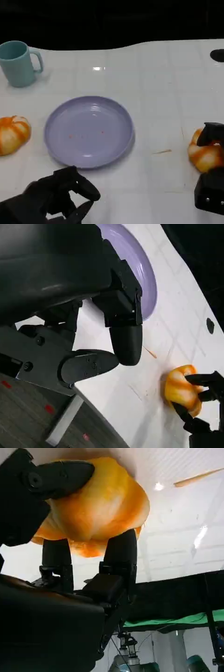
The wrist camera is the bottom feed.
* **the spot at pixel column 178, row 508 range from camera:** 7.9 inches
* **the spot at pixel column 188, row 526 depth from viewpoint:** 9.5 inches
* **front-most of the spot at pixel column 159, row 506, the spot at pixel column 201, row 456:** the spot at pixel column 201, row 456
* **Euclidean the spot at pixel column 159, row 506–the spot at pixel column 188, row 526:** 2.7 inches
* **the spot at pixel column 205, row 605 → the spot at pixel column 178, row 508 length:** 26.8 inches
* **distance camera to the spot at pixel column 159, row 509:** 7.9 inches
